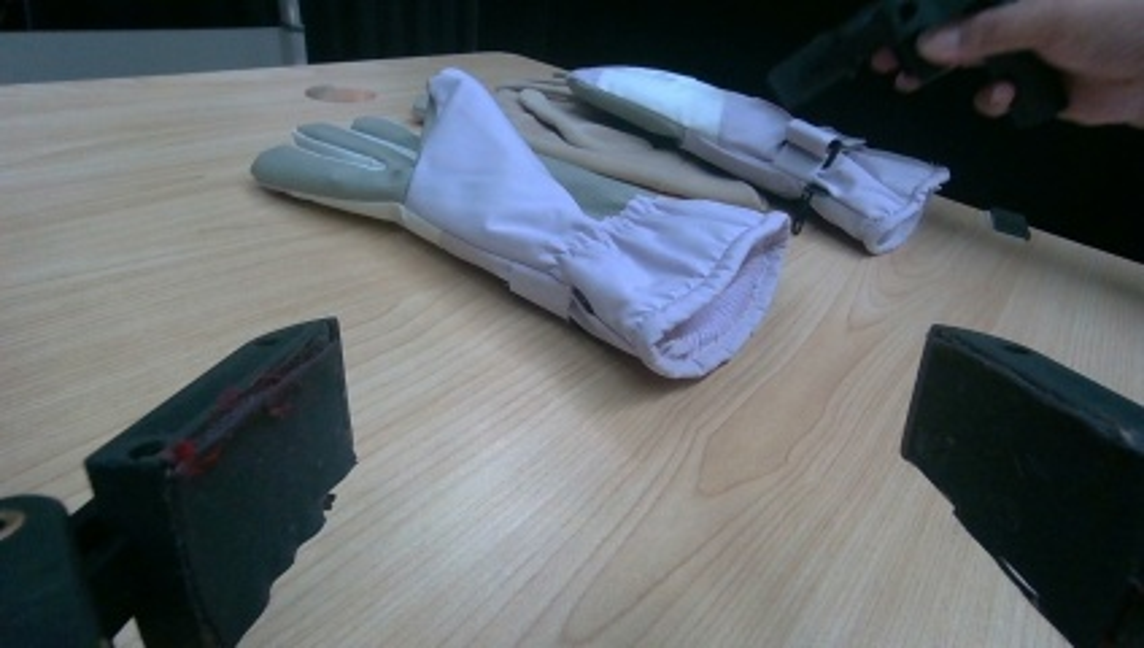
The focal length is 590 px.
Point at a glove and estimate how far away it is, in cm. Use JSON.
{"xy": [864, 184], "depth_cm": 32.4}
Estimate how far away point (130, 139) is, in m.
0.320
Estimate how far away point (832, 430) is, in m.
0.198
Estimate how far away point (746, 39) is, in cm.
53.0
